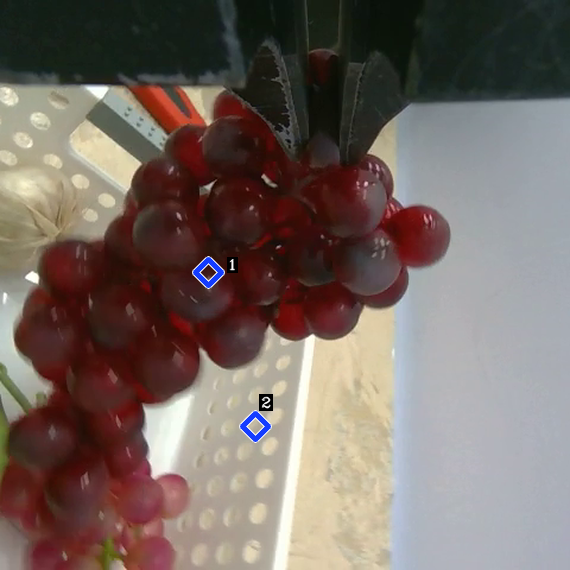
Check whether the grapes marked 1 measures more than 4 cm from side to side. no
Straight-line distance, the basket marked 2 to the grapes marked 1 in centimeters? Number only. 13.1
